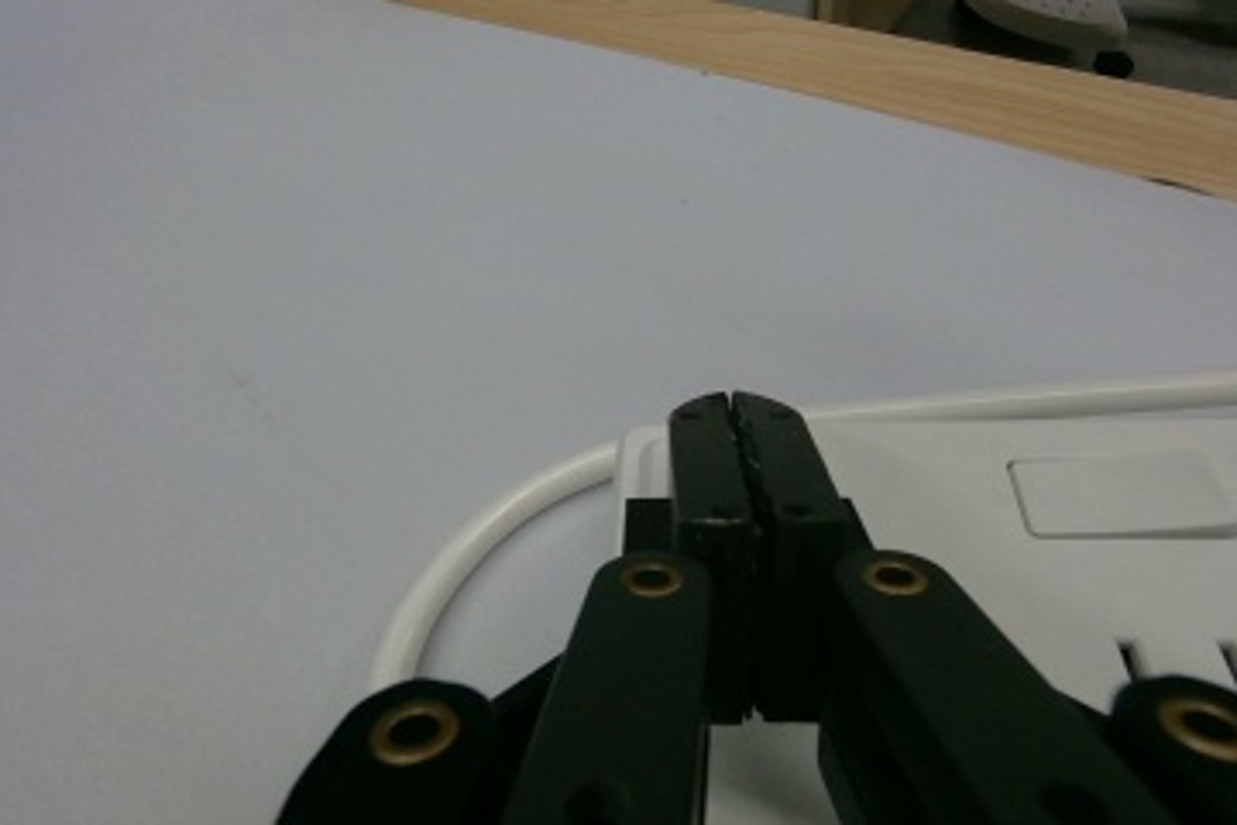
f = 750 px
How long is the rectangular switch panel?
A. 30 mm B. 64 mm C. 93 mm D. 44 mm
Answer: A. 30 mm
